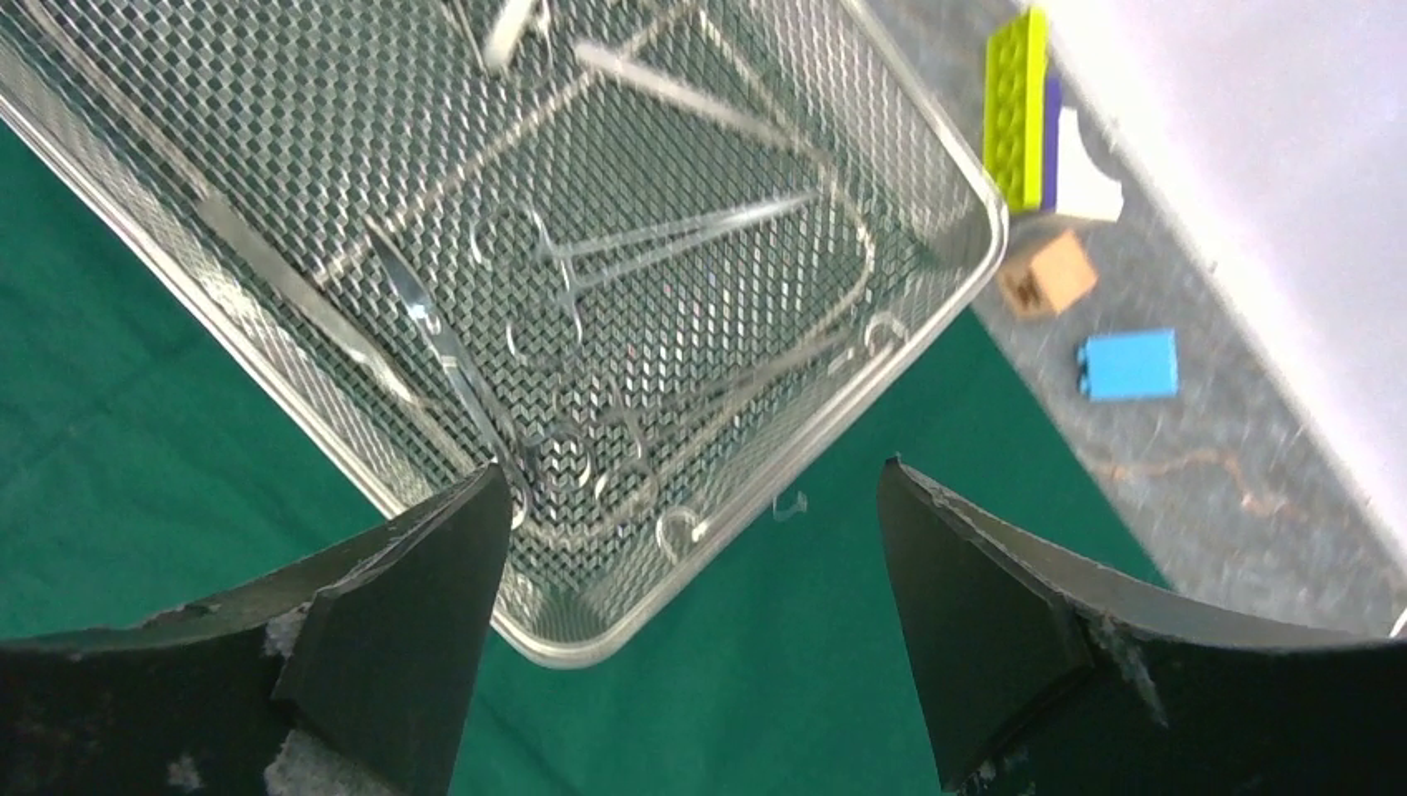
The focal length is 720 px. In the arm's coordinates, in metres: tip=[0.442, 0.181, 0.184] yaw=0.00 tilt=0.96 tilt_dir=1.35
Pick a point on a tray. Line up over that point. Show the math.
Tray: pixel (306, 148)
Spot straight below the gripper: (581, 453)
Gap right in the picture ~ -0.109 m
Gap up in the picture ~ 0.121 m
Picture right, in the arm's axes = (cos(yaw), sin(yaw)) = (cos(0.00), sin(0.00)) = (1.000, 0.000)
Picture up, in the arm's axes = (-sin(yaw), cos(yaw)) = (0.000, 1.000)
Move = gap right * picture right + gap up * picture up = -0.109 * (1.000, 0.000) + 0.121 * (0.000, 1.000) = (-0.109, 0.121) m
Target = tip + move = (0.442, 0.181) + (-0.109, 0.121) = (0.333, 0.302) m
Distance to move = sqrt((-0.109)**2 + 0.121**2) = 0.163 m
Lined up already (within 0.02 m)? 0.163 >= 0.02, so no
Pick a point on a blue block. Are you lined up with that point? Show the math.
Blue block: pixel (1125, 360)
Spot straight below the gripper: (581, 453)
Gap right in the picture ~ 0.276 m
Gap up in the picture ~ 0.044 m
Picture right, in the arm's axes = (cos(yaw), sin(yaw)) = (cos(0.00), sin(0.00)) = (1.000, 0.000)
Picture up, in the arm's axes = (-sin(yaw), cos(yaw)) = (0.000, 1.000)
Move = gap right * picture right + gap up * picture up = 0.276 * (1.000, 0.000) + 0.044 * (0.000, 1.000) = (0.276, 0.044) m
Target = tip + move = (0.442, 0.181) + (0.276, 0.044) = (0.718, 0.225) m
Distance to move = sqrt(0.276**2 + 0.044**2) = 0.279 m
Lined up (within 0.02 m)? 0.279 >= 0.02, so no
